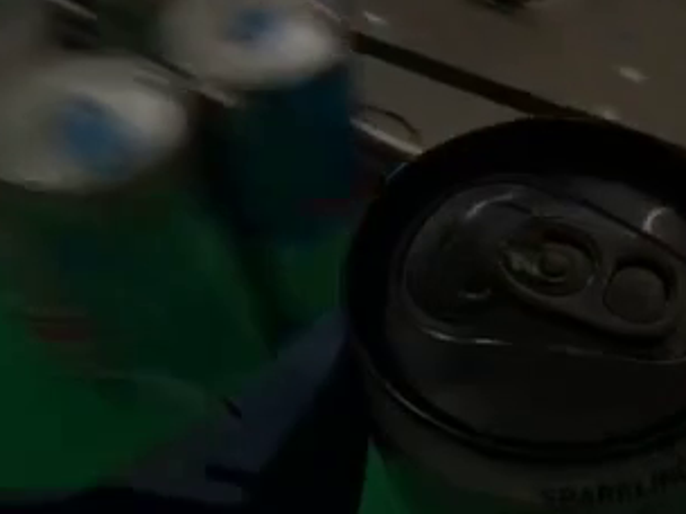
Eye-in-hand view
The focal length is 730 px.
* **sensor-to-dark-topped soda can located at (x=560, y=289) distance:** 0.082 m.
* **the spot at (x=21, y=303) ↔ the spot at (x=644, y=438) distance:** 0.246 m.
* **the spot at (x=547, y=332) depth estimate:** 0.081 m.
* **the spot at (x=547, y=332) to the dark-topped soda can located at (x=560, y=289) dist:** 0.005 m.
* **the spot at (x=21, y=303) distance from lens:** 0.274 m.
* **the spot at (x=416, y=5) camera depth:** 2.021 m.
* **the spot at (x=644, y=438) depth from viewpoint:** 0.072 m.
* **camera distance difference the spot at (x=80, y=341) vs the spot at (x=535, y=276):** 0.200 m.
